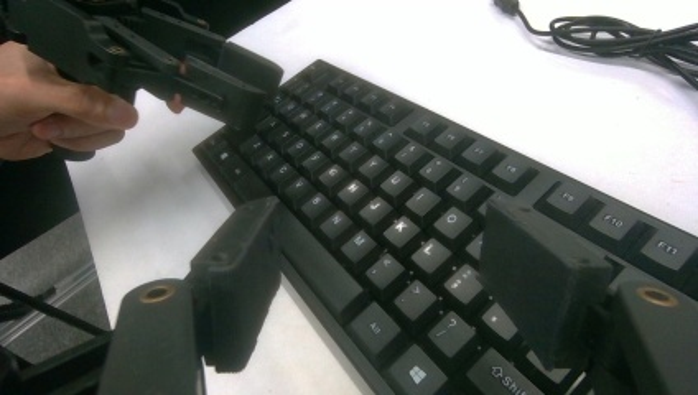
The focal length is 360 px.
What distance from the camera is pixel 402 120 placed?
220 millimetres

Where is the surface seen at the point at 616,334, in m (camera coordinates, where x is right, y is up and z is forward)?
(0.046, -0.024, 0.061)

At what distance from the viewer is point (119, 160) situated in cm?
31.2

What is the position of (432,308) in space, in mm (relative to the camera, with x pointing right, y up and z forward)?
(33, -44, 142)

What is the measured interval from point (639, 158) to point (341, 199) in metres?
0.155

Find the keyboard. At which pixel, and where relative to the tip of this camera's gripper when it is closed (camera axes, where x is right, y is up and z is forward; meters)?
(371,165), offset (0.004, 0.024, 0.087)

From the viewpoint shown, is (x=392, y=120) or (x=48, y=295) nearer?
(x=392, y=120)

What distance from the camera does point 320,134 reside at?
0.757ft

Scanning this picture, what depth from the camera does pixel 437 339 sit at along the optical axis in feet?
0.437

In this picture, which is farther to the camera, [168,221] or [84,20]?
[168,221]

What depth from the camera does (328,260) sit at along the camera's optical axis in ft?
0.562

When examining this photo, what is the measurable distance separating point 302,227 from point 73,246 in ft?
4.633

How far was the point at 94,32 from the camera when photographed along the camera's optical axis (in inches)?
6.38

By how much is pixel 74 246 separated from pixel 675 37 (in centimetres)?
155.8

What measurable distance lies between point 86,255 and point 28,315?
0.219 meters

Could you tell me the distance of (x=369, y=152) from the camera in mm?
208

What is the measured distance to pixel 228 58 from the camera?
0.752 feet

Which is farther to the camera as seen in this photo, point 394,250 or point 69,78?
point 69,78
